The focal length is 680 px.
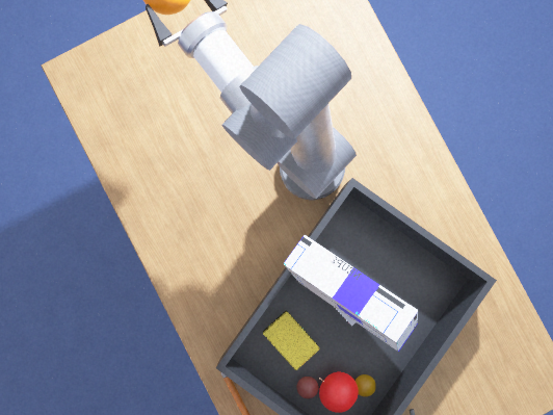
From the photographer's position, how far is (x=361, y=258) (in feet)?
4.205

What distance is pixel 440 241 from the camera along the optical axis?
1.168 m

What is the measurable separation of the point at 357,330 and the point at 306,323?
9.6 centimetres

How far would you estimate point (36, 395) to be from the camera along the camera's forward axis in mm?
2147

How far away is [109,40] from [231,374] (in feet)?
2.204

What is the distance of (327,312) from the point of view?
127.4cm

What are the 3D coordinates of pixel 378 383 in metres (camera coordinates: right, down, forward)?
(0.190, 0.327, 1.266)

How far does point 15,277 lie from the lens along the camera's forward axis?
2.172 m

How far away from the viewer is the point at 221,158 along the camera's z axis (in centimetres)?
129.5

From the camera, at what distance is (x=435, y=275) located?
128.1 cm

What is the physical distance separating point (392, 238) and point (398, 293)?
0.104 metres

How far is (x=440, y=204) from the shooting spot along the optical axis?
1.293 meters

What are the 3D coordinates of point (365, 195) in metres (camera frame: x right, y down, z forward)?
(0.152, -0.021, 1.173)

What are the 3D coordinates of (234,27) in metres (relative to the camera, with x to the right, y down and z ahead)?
(-0.081, -0.345, 1.312)

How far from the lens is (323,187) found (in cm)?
114.7

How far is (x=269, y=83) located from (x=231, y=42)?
0.637 feet

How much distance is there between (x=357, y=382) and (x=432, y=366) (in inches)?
6.00
